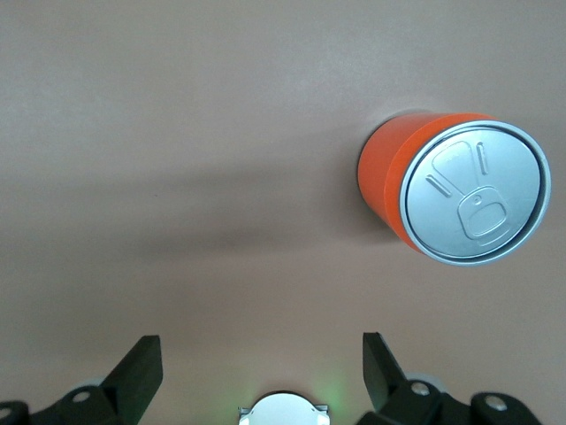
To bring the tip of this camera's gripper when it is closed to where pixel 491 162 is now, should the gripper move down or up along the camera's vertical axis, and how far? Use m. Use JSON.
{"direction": "up", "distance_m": 0.115}

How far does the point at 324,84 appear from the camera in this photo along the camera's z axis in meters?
0.54

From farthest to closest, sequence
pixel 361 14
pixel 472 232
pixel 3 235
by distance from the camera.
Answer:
pixel 3 235 → pixel 361 14 → pixel 472 232

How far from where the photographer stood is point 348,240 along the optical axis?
1.992ft

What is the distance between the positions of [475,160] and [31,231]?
0.71 m

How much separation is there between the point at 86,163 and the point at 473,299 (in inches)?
28.90

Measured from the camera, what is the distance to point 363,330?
2.158ft

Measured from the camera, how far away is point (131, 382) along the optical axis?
121 millimetres

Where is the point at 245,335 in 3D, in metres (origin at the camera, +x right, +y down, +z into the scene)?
(-0.077, 0.236, 0.664)

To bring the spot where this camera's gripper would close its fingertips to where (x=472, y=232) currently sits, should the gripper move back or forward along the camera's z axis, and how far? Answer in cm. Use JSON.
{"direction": "forward", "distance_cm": 22.3}

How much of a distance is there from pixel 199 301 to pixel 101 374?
27.5cm

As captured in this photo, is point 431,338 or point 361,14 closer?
point 361,14

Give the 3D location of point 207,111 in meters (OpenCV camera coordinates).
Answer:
(-0.125, -0.165, 0.549)

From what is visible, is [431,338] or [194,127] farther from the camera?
[431,338]

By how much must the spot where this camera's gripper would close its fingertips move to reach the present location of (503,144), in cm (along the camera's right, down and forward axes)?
(24.2, -13.3, 19.5)

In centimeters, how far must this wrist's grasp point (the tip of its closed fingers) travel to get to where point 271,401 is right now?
61.3

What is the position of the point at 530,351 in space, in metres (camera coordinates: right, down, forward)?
(0.481, 0.271, 0.665)

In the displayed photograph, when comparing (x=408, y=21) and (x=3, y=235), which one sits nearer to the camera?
(x=408, y=21)

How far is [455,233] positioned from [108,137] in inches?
21.12

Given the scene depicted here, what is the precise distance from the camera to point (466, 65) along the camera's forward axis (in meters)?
0.53

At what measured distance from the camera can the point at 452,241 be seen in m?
0.39

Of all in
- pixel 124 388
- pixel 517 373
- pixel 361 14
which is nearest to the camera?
pixel 124 388

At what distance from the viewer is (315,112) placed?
1.797ft

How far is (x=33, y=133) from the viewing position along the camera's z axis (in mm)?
560

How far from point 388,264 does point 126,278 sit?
483mm

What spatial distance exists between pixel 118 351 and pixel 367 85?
0.68 m

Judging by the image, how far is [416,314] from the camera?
2.121 ft
